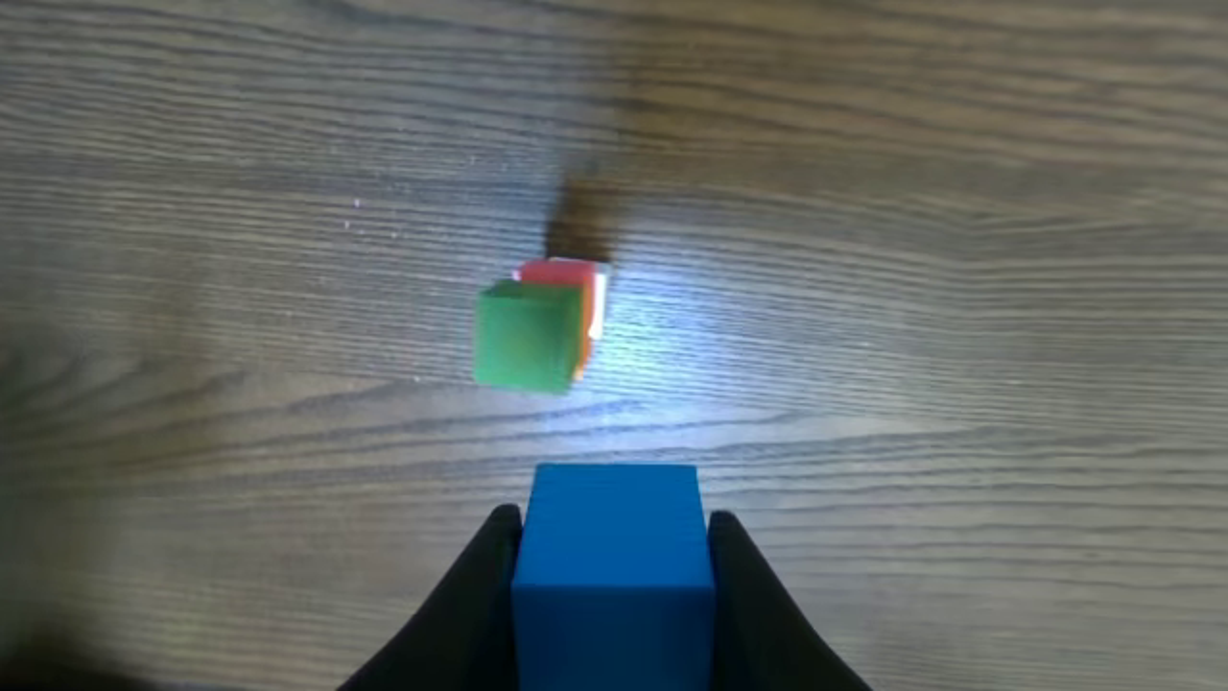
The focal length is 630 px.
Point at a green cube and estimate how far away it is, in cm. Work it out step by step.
Location: (526, 352)
Edges: (523, 388), (533, 285)
Span in the image = √((533 - 523)² + (388 - 285)²) = 103 px
Actual span ≈ 3.1 cm
Depth = focal length × actual span / span in the image = 630 × 3.1 / 103 = 19.0 cm
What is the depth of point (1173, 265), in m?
0.249
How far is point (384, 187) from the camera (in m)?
0.265
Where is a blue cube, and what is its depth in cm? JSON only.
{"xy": [611, 584], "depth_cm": 8.4}
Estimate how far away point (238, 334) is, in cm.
28.9
